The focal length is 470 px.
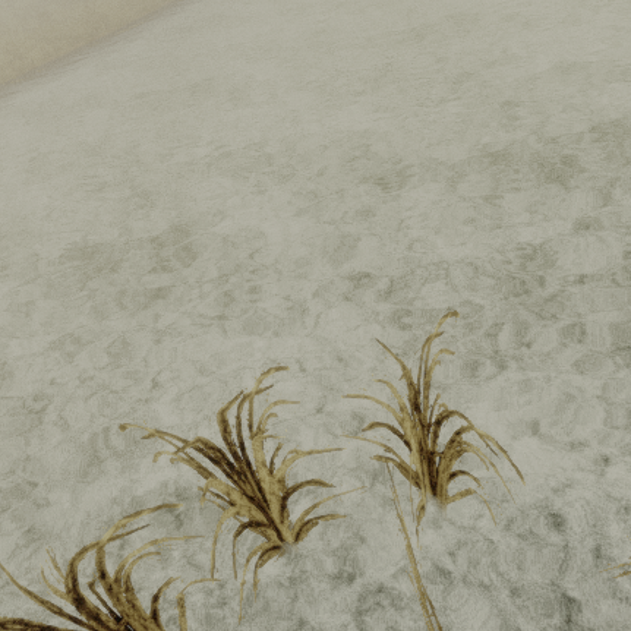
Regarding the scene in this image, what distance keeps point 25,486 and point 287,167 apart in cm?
467

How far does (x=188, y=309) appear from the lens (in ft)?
15.8

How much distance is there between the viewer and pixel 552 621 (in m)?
2.66

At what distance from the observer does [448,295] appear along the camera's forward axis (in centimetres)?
427

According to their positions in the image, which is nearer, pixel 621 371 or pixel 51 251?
pixel 621 371

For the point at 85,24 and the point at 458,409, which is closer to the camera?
the point at 458,409

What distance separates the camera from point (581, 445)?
321cm

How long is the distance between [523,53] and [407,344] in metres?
6.19

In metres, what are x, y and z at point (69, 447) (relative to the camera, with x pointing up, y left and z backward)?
(-1.08, 2.06, -3.98)

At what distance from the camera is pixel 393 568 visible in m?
2.95

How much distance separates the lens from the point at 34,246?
622 cm

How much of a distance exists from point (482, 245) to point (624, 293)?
1245mm

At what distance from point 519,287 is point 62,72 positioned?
1282 centimetres

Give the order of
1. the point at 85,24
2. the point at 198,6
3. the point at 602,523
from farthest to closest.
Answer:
the point at 198,6 > the point at 85,24 > the point at 602,523

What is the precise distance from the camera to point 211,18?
12.6 metres

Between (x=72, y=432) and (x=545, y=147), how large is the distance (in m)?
5.86

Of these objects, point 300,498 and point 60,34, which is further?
point 60,34

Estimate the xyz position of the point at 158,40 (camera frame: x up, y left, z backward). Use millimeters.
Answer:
(7481, 4253, -11990)

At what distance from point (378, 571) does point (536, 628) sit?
2.80 ft

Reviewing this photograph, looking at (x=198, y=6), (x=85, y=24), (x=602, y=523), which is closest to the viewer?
(x=602, y=523)

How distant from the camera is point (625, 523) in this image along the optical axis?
2878 mm

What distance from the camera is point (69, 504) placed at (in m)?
3.64

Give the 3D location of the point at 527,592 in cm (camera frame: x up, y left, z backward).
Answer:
(-151, -117, -275)
